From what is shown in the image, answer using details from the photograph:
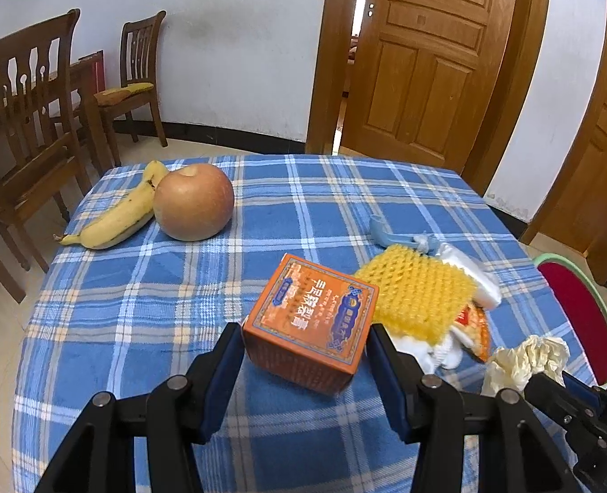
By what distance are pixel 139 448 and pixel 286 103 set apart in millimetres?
1471

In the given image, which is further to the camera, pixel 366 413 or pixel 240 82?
pixel 240 82

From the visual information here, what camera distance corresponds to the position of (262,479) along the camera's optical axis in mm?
112

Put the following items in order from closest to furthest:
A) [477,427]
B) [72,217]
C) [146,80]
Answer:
[477,427], [72,217], [146,80]

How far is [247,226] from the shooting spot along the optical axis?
25.7 cm

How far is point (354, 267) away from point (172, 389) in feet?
0.619

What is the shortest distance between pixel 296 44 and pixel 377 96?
1.905 ft

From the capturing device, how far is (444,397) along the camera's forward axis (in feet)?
0.210

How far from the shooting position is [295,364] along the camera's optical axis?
10.7cm

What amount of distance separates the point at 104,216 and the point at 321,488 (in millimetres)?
273

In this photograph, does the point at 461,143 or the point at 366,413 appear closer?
the point at 366,413

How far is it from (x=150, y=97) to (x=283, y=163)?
150.8 cm

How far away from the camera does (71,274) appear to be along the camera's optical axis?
19.0 centimetres

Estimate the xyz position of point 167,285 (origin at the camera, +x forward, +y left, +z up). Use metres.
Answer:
(0.199, 0.108, -0.030)

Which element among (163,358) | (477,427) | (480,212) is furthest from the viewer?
(480,212)

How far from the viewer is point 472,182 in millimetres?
1200

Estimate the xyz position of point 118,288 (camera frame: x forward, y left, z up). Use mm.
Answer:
(188, 152, -33)

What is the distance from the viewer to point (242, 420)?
0.137 m

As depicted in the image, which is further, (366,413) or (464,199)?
(464,199)

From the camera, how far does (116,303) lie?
17.8 cm

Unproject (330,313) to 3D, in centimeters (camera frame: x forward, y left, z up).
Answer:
(10.9, -1.1, -2.7)

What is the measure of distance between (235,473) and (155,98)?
1.810m

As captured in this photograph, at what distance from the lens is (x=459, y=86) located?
3.603 ft
